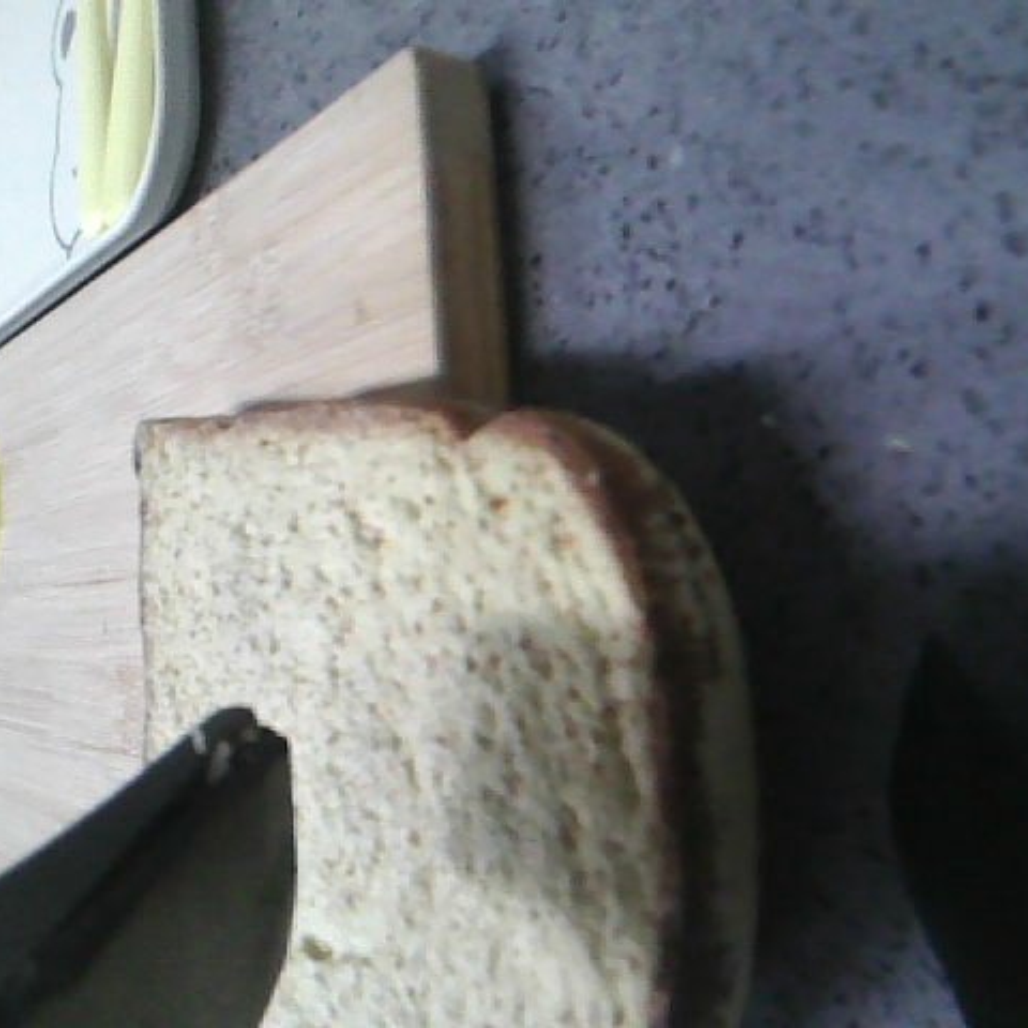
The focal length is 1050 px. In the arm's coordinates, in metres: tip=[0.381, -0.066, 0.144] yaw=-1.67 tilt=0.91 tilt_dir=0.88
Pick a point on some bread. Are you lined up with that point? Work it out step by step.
Bread: pixel (474, 615)
Going straight down, the gripper lands at: (634, 770)
Error right in the image ≈ -0.026 m
Error up in the image ≈ 0.018 m
Image right, in the arm's axes = (cos(yaw), sin(yaw)) = (cos(-1.67), sin(-1.67)) = (-0.099, -0.995)
Image up, in the arm's axes = (-sin(yaw), cos(yaw)) = (0.995, -0.099)
Move = error right × image right + error up × image up = -0.026 × (-0.099, -0.995) + 0.018 × (0.995, -0.099) = (0.020, 0.024) m
New position = tip + move = (0.381, -0.066) + (0.020, 0.024) = (0.401, -0.042) m
Length of the move = √(0.020² + 0.024²) = 0.031 m
Lined up (within 0.02 m)? 0.031 ≥ 0.02, so no
